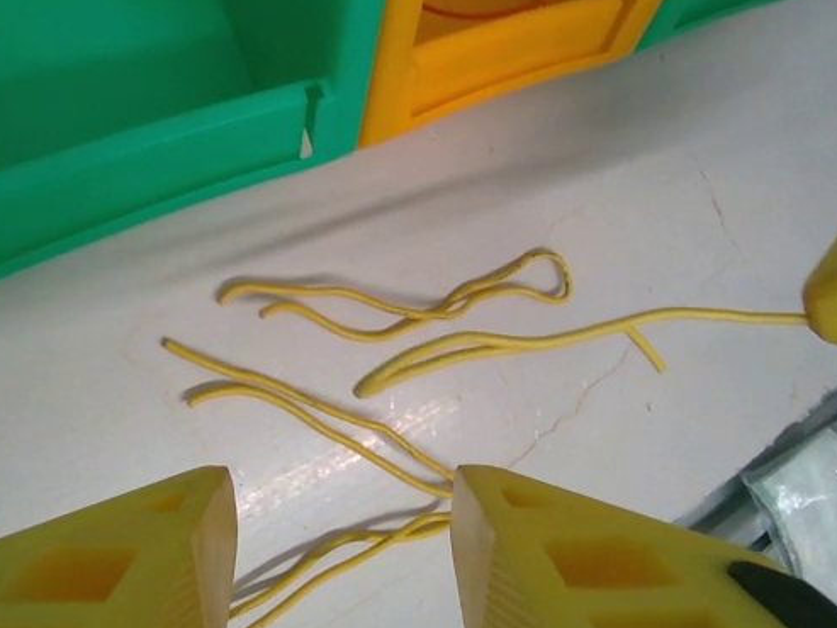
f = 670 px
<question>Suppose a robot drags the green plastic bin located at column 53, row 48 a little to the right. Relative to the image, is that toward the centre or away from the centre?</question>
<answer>Toward the centre.</answer>
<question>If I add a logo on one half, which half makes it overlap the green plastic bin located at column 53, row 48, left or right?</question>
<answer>Left.</answer>
